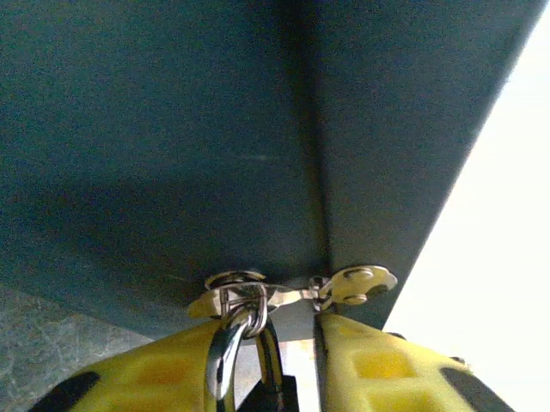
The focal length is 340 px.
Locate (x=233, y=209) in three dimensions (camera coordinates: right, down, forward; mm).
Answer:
(-7, 1, 67)

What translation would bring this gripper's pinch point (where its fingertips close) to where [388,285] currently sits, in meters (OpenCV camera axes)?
(0.032, -0.013, 0.000)

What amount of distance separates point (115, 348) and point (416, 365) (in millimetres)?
106

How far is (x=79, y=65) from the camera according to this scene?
40mm

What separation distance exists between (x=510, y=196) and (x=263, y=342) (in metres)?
0.675

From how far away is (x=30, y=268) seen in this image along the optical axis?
80 mm

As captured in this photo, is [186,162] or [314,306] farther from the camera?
[314,306]

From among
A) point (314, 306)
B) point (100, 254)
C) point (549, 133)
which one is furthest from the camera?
point (549, 133)

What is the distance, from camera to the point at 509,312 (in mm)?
554

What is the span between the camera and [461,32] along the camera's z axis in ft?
0.124

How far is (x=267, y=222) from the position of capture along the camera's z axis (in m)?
0.070

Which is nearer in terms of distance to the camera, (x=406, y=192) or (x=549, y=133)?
(x=406, y=192)

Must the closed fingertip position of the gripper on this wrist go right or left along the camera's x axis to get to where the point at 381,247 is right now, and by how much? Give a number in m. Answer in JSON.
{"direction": "right", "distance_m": 0.025}

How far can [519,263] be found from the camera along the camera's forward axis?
572 millimetres

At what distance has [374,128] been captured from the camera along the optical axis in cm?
5.0

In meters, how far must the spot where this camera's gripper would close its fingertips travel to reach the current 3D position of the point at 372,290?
0.030

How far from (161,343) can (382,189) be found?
0.057 m

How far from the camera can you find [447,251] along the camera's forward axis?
1.968 ft

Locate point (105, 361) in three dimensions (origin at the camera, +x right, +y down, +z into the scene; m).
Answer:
(-0.033, 0.031, 0.068)

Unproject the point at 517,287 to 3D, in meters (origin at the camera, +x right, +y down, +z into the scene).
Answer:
(0.415, 0.136, 0.562)

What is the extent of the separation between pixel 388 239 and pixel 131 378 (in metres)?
0.060

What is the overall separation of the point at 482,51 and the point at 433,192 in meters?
0.029

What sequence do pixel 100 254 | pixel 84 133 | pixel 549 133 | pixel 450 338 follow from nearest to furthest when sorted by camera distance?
pixel 84 133, pixel 100 254, pixel 450 338, pixel 549 133

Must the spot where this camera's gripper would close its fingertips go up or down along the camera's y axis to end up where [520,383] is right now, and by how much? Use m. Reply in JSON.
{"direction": "down", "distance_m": 0.241}

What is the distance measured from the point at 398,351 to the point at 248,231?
0.040m

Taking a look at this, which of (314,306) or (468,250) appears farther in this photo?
(468,250)

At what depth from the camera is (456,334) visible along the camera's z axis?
0.559 meters
